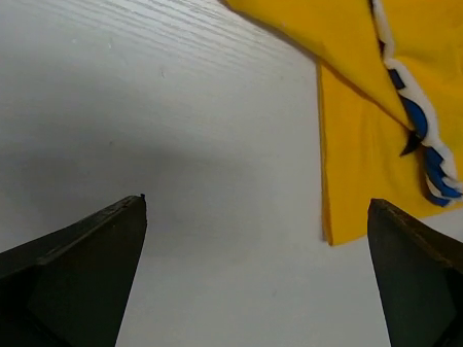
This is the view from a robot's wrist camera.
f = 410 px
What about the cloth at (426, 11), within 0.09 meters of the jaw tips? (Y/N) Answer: N.
